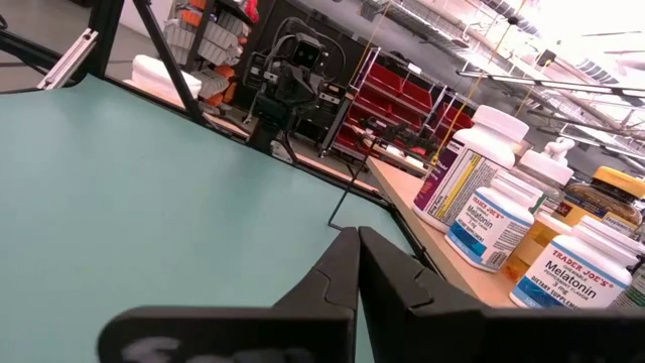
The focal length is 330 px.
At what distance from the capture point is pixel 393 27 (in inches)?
180.24

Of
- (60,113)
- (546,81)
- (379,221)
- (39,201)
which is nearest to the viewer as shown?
(39,201)

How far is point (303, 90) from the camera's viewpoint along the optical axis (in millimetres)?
534

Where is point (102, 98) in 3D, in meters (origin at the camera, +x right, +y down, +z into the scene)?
(-0.413, -0.161, 0.606)

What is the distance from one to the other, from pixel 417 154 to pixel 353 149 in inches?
79.63

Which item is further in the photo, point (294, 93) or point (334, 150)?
point (334, 150)

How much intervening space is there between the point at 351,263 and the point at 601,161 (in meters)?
5.97

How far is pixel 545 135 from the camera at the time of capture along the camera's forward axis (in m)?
4.73

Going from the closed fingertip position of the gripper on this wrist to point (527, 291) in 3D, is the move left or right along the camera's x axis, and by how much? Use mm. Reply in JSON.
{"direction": "right", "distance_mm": 142}

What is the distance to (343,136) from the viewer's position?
472.8cm

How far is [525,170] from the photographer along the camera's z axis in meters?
0.34

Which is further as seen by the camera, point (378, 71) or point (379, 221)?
point (378, 71)

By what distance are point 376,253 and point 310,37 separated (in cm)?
56.1

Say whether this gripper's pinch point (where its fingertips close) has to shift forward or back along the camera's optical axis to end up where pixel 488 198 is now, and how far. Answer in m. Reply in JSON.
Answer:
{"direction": "forward", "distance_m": 0.173}

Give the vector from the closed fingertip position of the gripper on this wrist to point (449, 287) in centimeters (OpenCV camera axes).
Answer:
(1.5, 0.2, -4.4)

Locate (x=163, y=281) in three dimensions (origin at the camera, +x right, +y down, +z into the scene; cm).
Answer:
(-14.9, 9.1, 30.3)

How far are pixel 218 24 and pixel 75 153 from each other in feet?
8.29

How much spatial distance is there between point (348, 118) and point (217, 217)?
4.28 meters

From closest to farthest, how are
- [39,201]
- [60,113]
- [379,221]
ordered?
[39,201] < [60,113] < [379,221]

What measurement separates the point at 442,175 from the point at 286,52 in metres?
0.40

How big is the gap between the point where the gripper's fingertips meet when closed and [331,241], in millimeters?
440

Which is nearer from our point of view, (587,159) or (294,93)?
(294,93)

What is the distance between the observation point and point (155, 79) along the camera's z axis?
2190mm

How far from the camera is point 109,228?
33.0 cm

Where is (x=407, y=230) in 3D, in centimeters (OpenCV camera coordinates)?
(19.1, 10.4, 73.8)

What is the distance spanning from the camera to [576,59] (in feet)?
13.31

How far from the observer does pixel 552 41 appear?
412.3 cm
